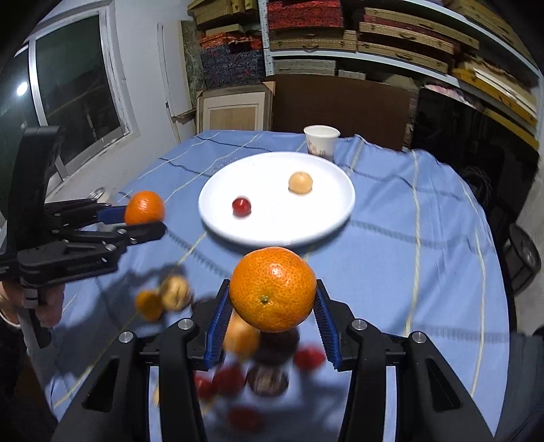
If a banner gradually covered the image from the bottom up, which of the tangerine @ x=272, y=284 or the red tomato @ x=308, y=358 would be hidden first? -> The red tomato.
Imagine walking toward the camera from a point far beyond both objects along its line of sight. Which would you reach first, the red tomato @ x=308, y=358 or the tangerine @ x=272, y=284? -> The red tomato.
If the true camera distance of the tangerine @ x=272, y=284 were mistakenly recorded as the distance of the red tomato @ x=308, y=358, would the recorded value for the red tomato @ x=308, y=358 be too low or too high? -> Too low.
